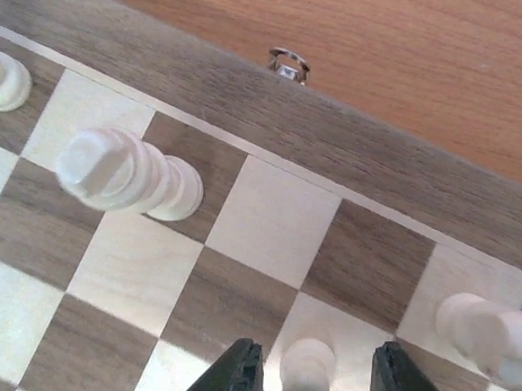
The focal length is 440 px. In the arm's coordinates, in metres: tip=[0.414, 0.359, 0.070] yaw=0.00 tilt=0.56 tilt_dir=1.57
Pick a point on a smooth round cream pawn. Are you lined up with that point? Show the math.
Smooth round cream pawn: at (308, 362)
Where the gripper would land: (323, 330)
Gap right in the image ≈ -0.004 m
Gap up in the image ≈ -0.006 m
Image right, in the arm's axes = (cos(yaw), sin(yaw)) = (cos(0.00), sin(0.00)) = (1.000, 0.000)
Image up, in the arm's axes = (-sin(yaw), cos(yaw)) = (0.000, 1.000)
Move = gap right · image right + gap up · image up = -0.004 · (1.000, 0.000) + (-0.006) · (0.000, 1.000) = (-0.004, -0.006) m
Goal = tip + move = (0.414, 0.359) + (-0.004, -0.006) = (0.410, 0.353) m
Distance to move = √((-0.004)² + (-0.006)²) = 0.007 m
Lined up (within 0.02 m)? 0.007 < 0.02, so yes
